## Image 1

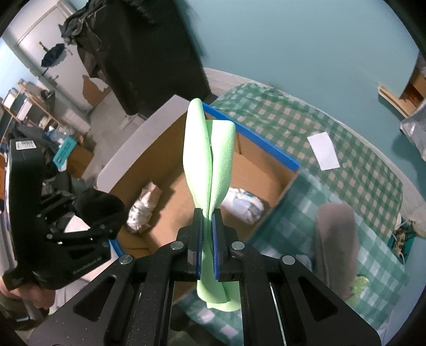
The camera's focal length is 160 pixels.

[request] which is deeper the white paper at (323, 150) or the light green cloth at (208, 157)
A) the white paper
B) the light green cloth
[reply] A)
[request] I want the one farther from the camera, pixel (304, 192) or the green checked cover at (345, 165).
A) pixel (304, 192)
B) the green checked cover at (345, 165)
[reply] B)
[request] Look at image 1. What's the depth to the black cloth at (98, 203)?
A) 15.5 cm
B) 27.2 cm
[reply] A)
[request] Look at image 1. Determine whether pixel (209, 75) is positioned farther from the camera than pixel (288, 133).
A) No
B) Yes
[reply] B)
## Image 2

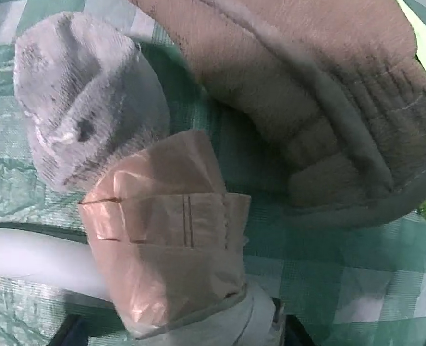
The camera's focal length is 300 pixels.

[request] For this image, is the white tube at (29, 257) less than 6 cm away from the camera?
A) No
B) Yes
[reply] A)
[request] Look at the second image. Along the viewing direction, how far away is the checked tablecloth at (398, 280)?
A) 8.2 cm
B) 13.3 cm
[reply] B)
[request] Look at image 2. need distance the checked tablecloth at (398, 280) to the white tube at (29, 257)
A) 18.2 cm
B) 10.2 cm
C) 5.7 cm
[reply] A)
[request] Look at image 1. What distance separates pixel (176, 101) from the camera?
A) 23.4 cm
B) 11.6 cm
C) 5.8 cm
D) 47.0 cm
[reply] D)
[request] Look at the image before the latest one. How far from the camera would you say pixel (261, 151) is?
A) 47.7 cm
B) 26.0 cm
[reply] B)
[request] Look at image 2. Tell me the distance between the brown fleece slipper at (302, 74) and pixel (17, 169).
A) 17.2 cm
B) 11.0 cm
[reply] B)
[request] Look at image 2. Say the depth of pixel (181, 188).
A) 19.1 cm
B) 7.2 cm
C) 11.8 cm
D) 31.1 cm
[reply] B)
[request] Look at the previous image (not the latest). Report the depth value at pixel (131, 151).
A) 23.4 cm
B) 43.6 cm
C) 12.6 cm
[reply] B)
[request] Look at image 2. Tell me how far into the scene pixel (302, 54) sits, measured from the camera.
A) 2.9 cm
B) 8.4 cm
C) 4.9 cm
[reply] B)
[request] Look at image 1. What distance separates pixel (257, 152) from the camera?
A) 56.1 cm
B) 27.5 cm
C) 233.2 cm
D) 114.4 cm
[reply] B)
